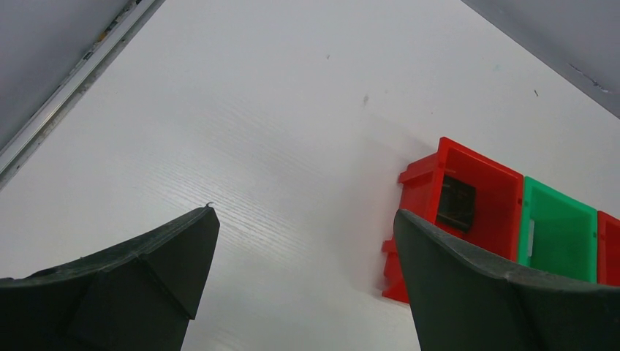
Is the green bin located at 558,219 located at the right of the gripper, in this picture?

Yes.

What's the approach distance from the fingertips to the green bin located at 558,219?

15 centimetres.

